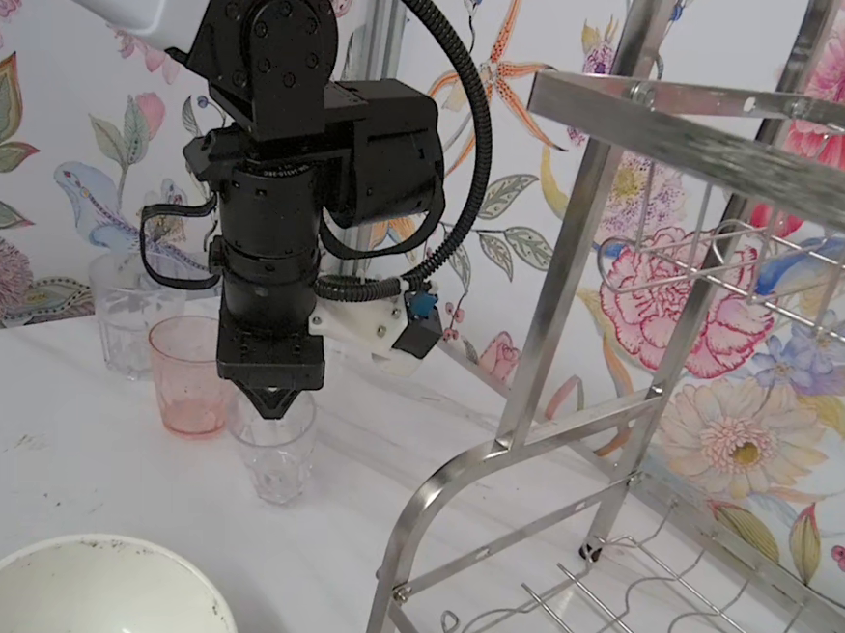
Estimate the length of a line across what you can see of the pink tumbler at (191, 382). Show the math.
True size ≈ 10.2 cm
Edge pixels: (178, 314), (203, 439)
Apparent size = √((203 - 178)² + (439 - 314)²) = 127 px
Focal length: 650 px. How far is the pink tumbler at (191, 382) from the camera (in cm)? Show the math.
Depth = focal length × true size / apparent size = 650 × 10.2 / 127 = 52.2 cm
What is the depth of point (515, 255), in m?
0.736
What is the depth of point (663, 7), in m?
0.256
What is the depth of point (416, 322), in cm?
44.3
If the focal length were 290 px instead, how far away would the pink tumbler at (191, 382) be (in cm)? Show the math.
Depth = focal length × true size / apparent size = 290 × 10.2 / 127 = 23.3 cm
